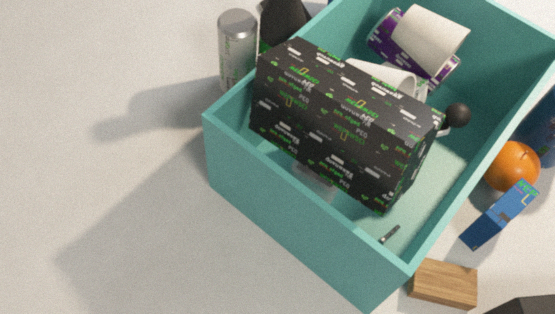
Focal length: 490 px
1. How far are the box seen at x=499, y=214 and the block seen at x=444, y=284 from each other? Reply in plain English.
105 mm
2. What's the depth to the ball seen at x=457, y=115? Reply in plain English.
Its depth is about 570 mm.
3. Camera distance of the point at x=324, y=46? Reply in plain English.
The depth is 654 mm.
